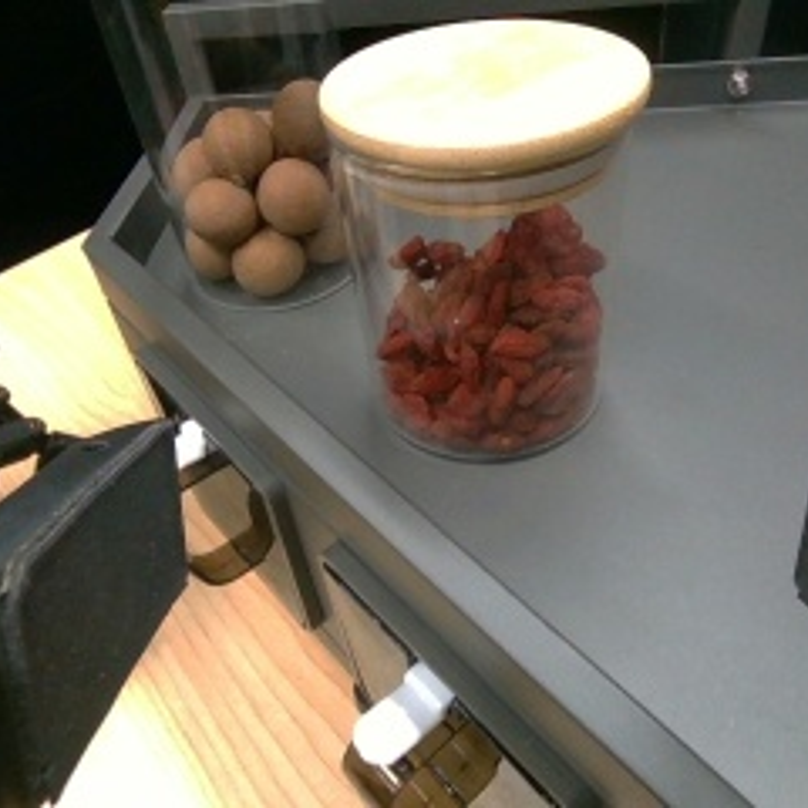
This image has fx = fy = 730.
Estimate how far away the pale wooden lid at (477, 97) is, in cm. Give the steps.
Physical span ≈ 6.3 cm
Endpoints: (321, 97), (644, 97)
Apparent span = 644 - 321 = 323 px
Depth = focal length × physical span / apparent span = 730 × 6.3 / 323 = 14.2 cm
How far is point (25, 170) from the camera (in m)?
0.80
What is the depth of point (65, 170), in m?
0.82
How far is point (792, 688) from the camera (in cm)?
14.2
